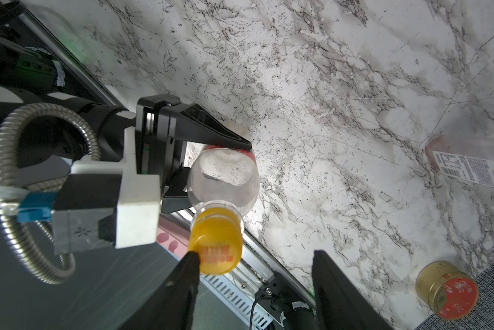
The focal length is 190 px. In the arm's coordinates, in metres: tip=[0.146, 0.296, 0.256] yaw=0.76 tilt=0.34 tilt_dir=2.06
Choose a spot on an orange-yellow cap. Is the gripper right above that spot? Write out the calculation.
Orange-yellow cap: pixel (216, 240)
Spot straight below the gripper: (247, 167)
Error right in the image ≈ -0.022 m
Error up in the image ≈ 0.010 m, after correcting for the viewing angle (in raw pixels, the point is below the landing spot)
Image right, in the arm's axes = (cos(yaw), sin(yaw)) = (cos(0.76), sin(0.76)) = (0.725, 0.689)
Image up, in the arm's axes = (-sin(yaw), cos(yaw)) = (-0.689, 0.725)
Move = error right × image right + error up × image up = -0.022 × (0.725, 0.689) + 0.010 × (-0.689, 0.725) = (-0.023, -0.008) m
New position = tip + move = (0.146, 0.296) + (-0.023, -0.008) = (0.123, 0.288) m
Length of the move = √((-0.023)² + (-0.008)²) = 0.024 m
Lined up (within 0.02 m)? 0.024 ≥ 0.02, so no
